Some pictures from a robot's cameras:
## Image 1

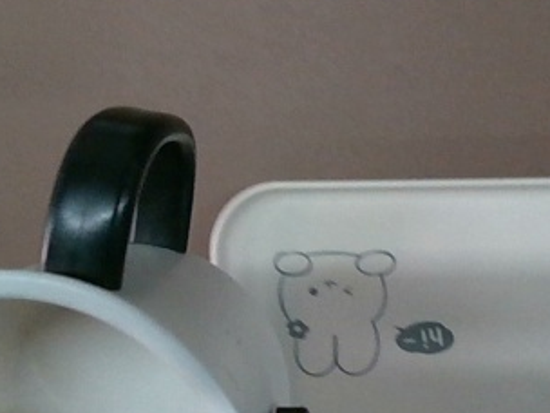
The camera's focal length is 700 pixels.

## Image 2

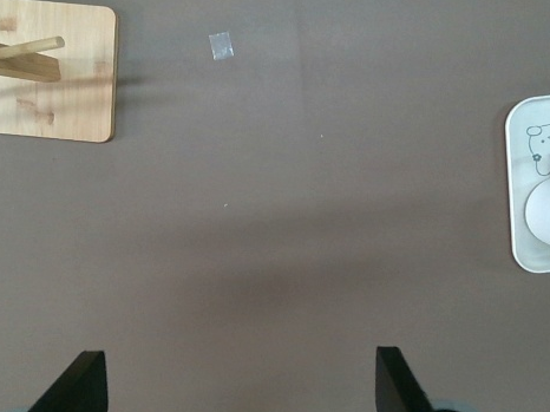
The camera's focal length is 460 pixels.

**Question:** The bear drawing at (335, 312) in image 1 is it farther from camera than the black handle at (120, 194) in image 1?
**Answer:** yes

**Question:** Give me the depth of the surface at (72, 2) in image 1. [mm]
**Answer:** 357 millimeters

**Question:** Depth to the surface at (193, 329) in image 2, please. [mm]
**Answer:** 601 millimeters

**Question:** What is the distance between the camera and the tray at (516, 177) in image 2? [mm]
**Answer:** 562 millimeters

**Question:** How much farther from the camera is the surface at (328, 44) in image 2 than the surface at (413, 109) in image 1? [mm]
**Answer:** 198 millimeters

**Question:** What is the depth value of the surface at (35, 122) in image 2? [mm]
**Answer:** 551 millimeters

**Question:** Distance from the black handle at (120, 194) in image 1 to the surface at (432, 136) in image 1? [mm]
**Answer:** 231 millimeters

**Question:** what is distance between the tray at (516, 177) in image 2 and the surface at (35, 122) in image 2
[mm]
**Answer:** 594 millimeters

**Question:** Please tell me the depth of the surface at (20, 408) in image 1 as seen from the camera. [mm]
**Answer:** 192 millimeters

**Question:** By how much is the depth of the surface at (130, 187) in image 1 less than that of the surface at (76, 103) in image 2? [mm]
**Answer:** 408 millimeters

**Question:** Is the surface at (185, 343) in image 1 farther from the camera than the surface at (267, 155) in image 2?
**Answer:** no

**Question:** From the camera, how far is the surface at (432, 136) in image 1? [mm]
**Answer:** 338 millimeters

